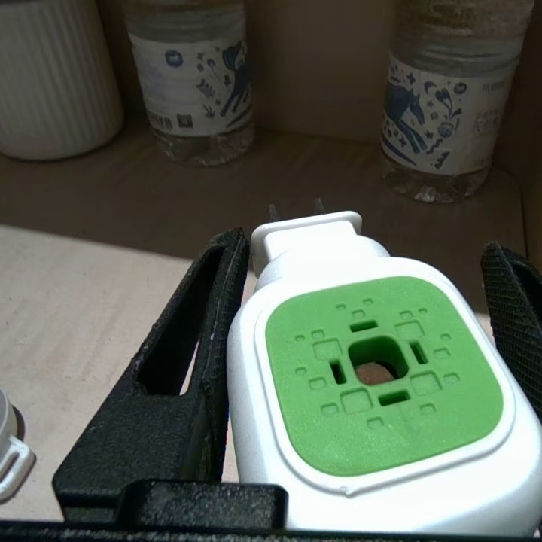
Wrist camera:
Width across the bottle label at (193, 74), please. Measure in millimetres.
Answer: 67 mm
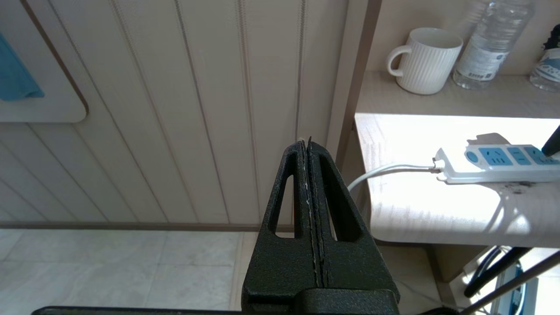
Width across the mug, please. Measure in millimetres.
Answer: 102 mm
